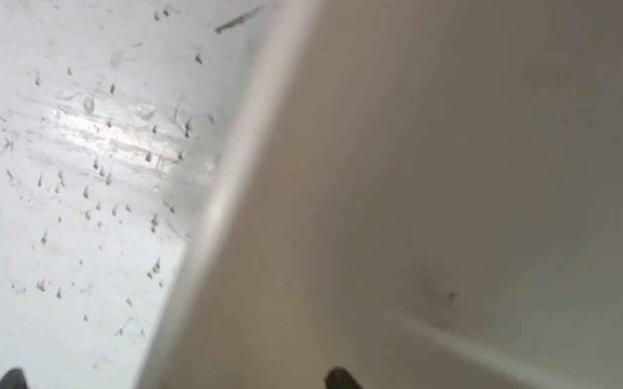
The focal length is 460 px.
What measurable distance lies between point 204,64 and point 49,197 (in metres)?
0.063

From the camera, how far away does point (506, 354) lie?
0.432 ft

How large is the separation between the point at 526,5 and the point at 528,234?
46 mm

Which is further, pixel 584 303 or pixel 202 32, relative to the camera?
pixel 584 303

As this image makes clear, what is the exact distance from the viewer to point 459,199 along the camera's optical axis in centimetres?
11.7

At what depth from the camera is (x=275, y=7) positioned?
0.332 feet

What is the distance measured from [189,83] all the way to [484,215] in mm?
72

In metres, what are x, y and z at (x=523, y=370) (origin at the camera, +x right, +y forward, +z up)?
(0.046, 0.133, -0.037)

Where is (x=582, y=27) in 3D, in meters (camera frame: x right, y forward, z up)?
(0.048, 0.102, 0.030)

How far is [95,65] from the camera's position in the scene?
0.108m

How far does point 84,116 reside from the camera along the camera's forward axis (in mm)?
114

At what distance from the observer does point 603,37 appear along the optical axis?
0.335 ft

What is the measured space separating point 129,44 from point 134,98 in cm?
1.3

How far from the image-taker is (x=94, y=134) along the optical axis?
0.380 ft

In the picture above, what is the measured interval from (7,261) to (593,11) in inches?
6.39

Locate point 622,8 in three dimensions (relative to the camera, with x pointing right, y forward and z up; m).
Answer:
(0.054, 0.100, 0.032)

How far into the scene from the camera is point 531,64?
104 millimetres

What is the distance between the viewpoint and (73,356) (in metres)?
0.149

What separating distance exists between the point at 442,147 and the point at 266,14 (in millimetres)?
47

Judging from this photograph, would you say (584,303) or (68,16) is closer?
(68,16)
